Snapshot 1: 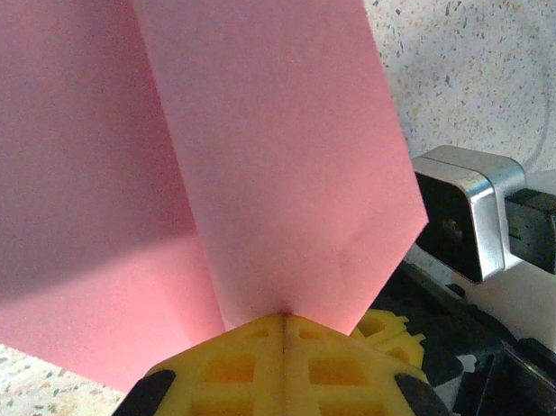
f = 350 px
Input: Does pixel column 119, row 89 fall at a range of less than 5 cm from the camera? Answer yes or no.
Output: No.
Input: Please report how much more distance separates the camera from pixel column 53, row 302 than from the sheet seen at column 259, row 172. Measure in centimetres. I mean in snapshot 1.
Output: 2.3 cm.
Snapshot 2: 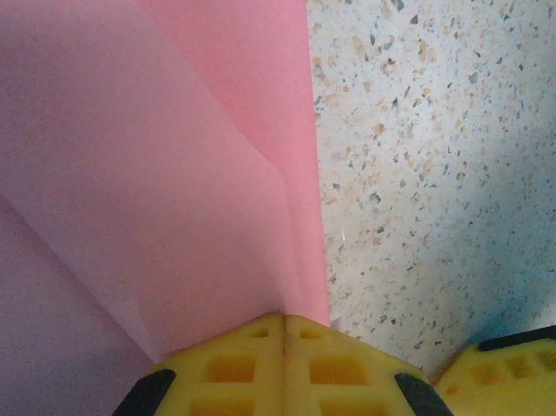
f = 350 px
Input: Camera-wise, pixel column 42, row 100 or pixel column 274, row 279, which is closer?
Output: Pixel column 42, row 100.
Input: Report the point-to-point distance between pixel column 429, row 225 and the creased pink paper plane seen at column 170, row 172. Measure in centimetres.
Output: 8.8 cm.
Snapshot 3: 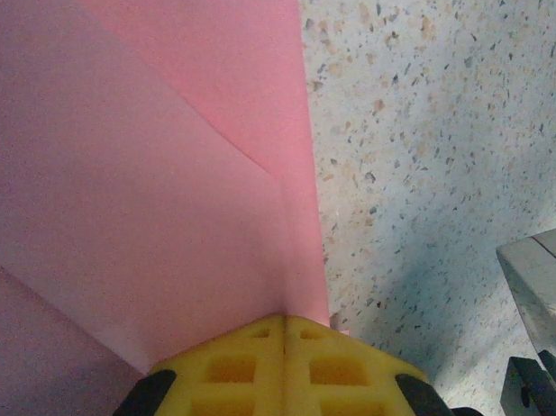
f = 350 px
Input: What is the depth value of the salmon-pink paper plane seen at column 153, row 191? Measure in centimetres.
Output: 6.3 cm.
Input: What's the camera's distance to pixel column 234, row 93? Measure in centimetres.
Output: 6.8 cm.
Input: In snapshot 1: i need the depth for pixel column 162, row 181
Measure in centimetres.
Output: 10.7 cm.
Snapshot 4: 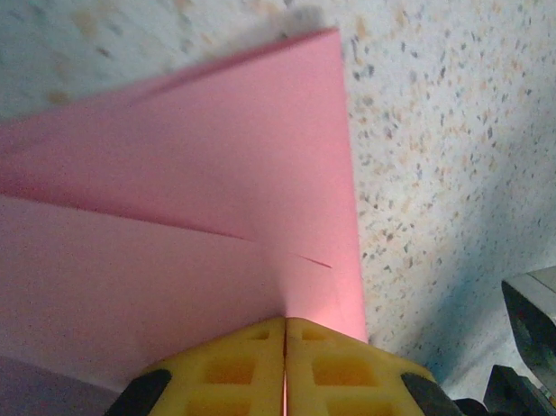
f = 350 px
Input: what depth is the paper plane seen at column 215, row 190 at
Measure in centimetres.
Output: 6.4 cm.
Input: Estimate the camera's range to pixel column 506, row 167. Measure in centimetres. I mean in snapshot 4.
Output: 14.8 cm.
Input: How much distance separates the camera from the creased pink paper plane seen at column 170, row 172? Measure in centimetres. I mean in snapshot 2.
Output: 6.6 cm.
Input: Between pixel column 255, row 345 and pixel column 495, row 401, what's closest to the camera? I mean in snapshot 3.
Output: Pixel column 255, row 345.
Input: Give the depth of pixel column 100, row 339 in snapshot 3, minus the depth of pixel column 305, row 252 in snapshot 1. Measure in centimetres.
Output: -2.5 cm.
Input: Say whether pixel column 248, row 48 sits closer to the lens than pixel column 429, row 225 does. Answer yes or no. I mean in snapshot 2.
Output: Yes.
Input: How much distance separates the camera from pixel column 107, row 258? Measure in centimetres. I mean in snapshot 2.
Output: 6.4 cm.
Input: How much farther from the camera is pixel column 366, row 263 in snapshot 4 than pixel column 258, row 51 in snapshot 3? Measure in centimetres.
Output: 3.9 cm.
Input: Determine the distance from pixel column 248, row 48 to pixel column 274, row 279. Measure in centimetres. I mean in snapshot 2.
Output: 5.1 cm.
